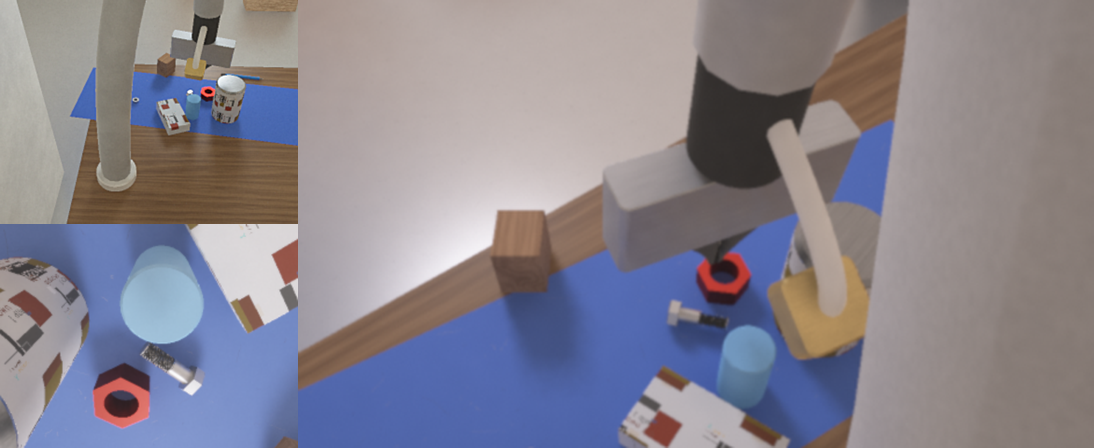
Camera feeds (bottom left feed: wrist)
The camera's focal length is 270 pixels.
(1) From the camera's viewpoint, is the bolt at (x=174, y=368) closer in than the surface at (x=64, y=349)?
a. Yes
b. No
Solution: b
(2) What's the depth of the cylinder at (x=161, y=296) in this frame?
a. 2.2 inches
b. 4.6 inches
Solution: b
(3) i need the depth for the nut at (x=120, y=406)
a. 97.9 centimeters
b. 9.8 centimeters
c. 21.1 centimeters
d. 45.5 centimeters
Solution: c
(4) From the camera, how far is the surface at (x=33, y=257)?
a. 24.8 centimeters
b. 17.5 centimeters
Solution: b
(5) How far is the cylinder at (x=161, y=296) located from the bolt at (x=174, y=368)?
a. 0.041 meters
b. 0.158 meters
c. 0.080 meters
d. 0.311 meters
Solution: c
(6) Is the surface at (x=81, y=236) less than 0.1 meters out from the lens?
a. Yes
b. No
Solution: b
